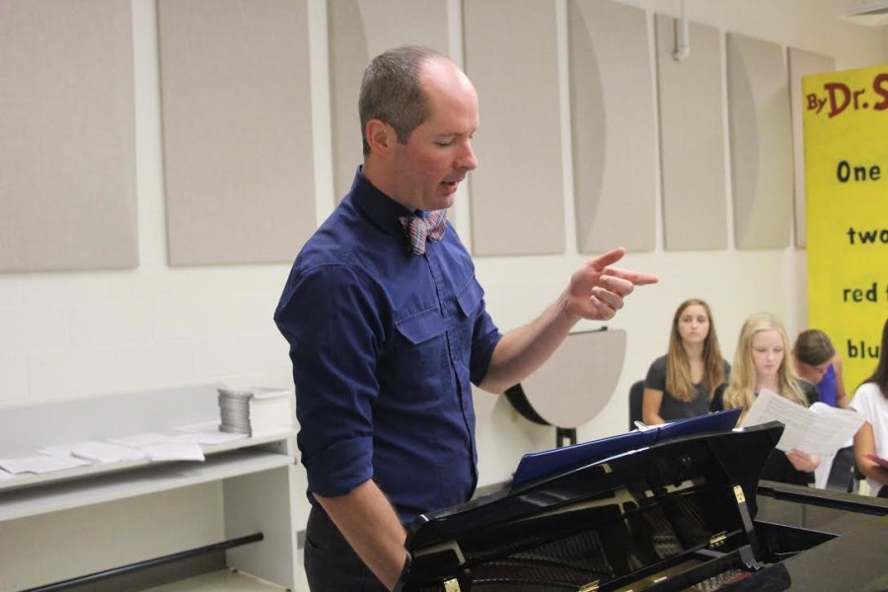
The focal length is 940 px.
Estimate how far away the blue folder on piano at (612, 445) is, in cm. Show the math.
Edge pixels: (515, 472), (742, 412)
True span ≈ 34.9 cm
Apparent span = √((742 − 515)² + (472 − 412)²) = 235 px
Depth = focal length × true span ÷ apparent span = 940 × 34.9 ÷ 235 = 139.6 cm
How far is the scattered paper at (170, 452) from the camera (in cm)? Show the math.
Edge pixels: (144, 452), (203, 451)
True span ≈ 20.7 cm
Apparent span = √((203 − 144)² + (452 − 451)²) = 59 px
Depth = focal length × true span ÷ apparent span = 940 × 20.7 ÷ 59 = 329.8 cm
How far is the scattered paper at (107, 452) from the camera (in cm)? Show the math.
Edge pixels: (70, 449), (145, 457)
True span ≈ 26.3 cm
Apparent span = √((145 − 70)² + (457 − 449)²) = 75 px
Depth = focal length × true span ÷ apparent span = 940 × 26.3 ÷ 75 = 329.6 cm
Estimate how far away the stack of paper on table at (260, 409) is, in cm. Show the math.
Edge pixels: (219, 412), (293, 412)
True span ≈ 29.1 cm
Apparent span = 293 − 219 = 74 px
Depth = focal length × true span ÷ apparent span = 940 × 29.1 ÷ 74 = 369.6 cm
